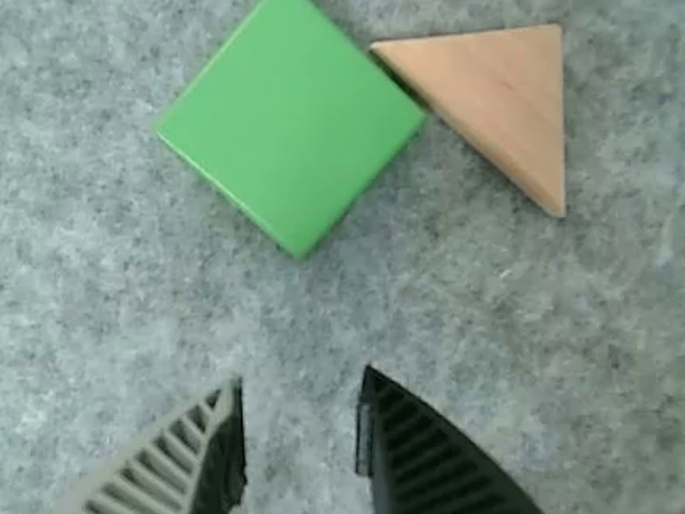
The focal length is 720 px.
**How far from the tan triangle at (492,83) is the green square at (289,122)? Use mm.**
37mm or so.

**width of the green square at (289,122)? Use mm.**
Approximately 34mm.

